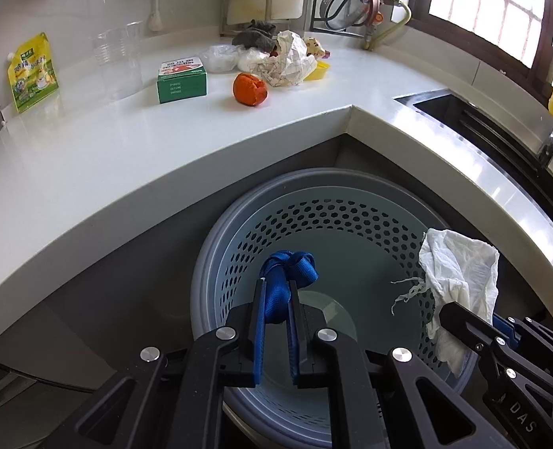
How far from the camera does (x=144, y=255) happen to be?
0.170 metres

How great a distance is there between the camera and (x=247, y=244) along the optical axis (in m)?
0.244

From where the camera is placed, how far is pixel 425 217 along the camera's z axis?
0.233m

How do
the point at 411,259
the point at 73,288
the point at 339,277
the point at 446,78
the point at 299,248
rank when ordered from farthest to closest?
the point at 446,78 > the point at 339,277 > the point at 299,248 > the point at 411,259 > the point at 73,288

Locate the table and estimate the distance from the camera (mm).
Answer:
(89, 151), 151 mm

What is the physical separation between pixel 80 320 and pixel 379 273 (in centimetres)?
35.6

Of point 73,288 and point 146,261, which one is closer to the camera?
point 73,288

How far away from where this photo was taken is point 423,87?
381 millimetres

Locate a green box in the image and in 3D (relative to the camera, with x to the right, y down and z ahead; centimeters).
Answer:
(182, 80), at (-9.2, -14.2, 19.6)

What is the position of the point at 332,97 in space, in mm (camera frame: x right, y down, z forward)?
(62, -139, 237)

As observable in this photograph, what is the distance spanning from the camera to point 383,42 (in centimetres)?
57.7

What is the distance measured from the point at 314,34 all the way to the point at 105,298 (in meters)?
0.681

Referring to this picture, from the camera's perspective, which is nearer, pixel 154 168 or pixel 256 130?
pixel 154 168

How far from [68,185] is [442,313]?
0.269 metres

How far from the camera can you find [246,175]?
19.4 centimetres

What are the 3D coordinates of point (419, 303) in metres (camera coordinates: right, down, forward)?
(0.180, 0.099, 0.257)

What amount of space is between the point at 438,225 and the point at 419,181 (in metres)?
0.052

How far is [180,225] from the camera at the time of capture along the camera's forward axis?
0.184m

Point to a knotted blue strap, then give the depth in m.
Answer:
(289, 268), 0.134 m

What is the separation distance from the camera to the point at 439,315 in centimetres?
12.3

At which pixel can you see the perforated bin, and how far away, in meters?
(327,231), 0.310 meters
